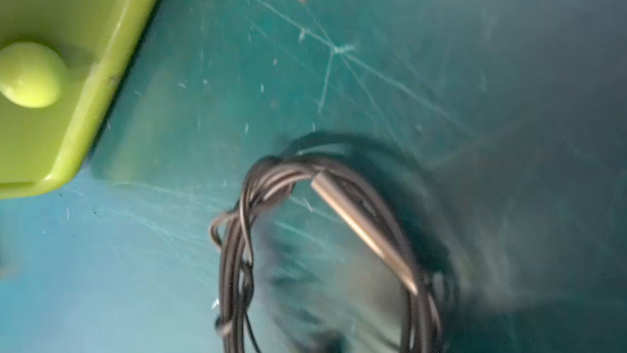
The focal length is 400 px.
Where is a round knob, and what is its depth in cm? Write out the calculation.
Pixel: (30, 69)
Edges: (18, 105), (38, 44)
Apparent span = √((38 − 18)² + (105 − 44)²) = 64 px
Actual span ≈ 2.4 cm
Distance = focal length × actual span / apparent span = 400 × 2.4 / 64 = 15.0 cm
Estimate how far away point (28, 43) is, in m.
0.16
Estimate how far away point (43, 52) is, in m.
0.16
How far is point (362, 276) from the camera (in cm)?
10.6
